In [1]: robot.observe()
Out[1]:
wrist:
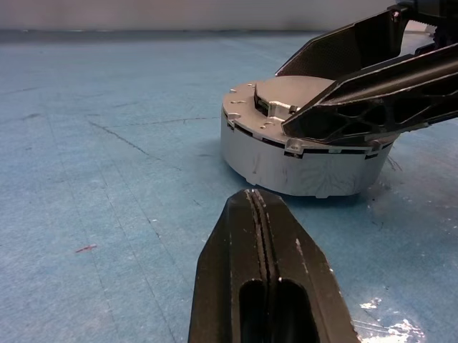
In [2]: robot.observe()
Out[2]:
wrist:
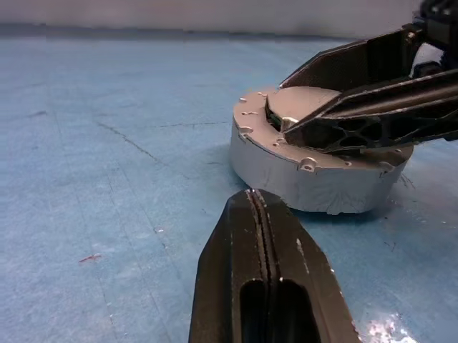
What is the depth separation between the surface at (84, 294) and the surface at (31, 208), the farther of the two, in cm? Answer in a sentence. Subtracting the depth of the surface at (84, 294) from that of the surface at (31, 208) gives 3.1 centimetres.
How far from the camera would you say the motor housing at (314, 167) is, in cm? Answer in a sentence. The distance from the camera to the motor housing at (314, 167) is 11.9 centimetres.
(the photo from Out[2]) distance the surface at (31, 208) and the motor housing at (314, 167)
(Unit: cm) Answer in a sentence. The Euclidean distance from the surface at (31, 208) to the motor housing at (314, 167) measures 12.9 centimetres.
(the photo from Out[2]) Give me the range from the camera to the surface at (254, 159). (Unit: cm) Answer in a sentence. The surface at (254, 159) has a depth from the camera of 13.5 centimetres.
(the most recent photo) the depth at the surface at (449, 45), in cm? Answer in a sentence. The range from the camera to the surface at (449, 45) is 11.5 centimetres.
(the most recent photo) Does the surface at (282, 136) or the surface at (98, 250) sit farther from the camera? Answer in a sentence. When the surface at (282, 136) and the surface at (98, 250) are compared by camera distance, the farther is the surface at (282, 136).
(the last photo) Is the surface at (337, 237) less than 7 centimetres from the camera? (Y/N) N
